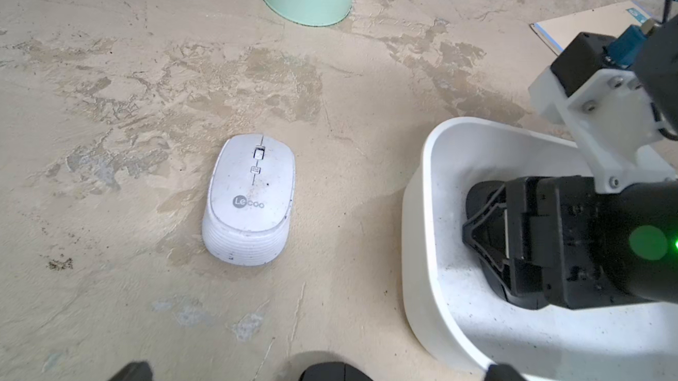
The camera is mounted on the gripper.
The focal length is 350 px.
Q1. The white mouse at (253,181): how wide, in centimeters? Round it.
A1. About 5 centimeters

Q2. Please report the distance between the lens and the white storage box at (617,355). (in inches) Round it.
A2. About 10 inches

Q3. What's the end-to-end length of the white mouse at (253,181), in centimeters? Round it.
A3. About 9 centimeters

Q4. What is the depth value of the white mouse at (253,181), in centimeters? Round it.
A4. About 23 centimeters

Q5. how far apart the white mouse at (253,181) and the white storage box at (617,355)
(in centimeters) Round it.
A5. About 29 centimeters

